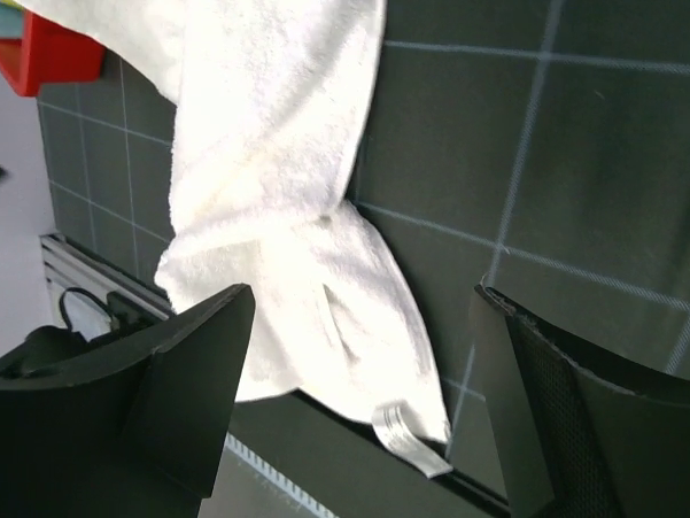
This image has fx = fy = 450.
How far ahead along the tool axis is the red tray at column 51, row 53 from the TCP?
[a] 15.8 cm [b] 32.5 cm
[b]
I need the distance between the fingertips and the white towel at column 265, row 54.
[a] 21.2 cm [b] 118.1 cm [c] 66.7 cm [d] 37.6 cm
[a]
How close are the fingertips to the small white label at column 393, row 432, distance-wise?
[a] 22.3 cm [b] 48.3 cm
[a]
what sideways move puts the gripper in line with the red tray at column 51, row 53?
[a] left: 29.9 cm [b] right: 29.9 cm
[a]
